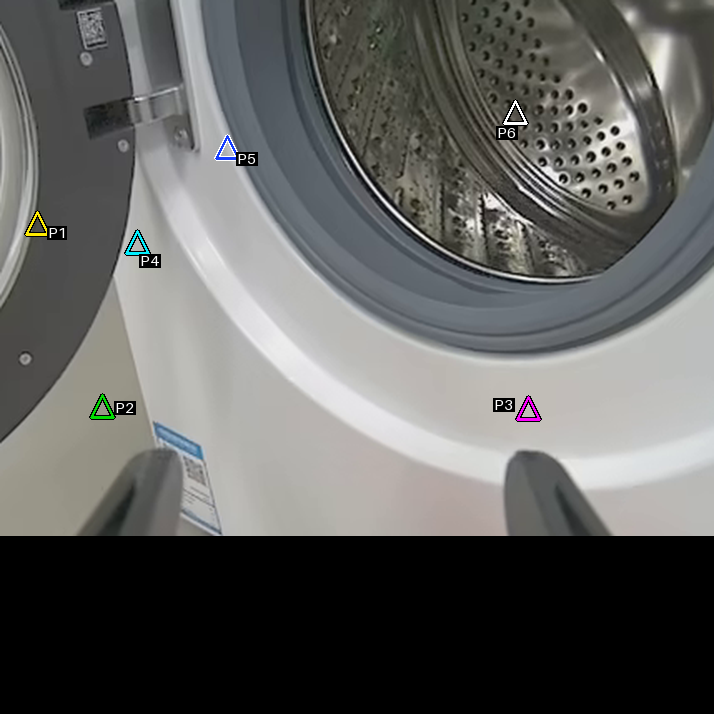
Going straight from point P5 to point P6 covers thirty-three centimetres.
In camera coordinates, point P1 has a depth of forty-seven centimetres.
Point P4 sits sixty centimetres from the camera.
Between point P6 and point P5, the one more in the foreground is point P5.
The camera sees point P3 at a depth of forty-six centimetres.
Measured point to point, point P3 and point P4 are thirty-one centimetres apart.
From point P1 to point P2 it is fifty-five centimetres.
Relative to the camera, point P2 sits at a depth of ninety-six centimetres.
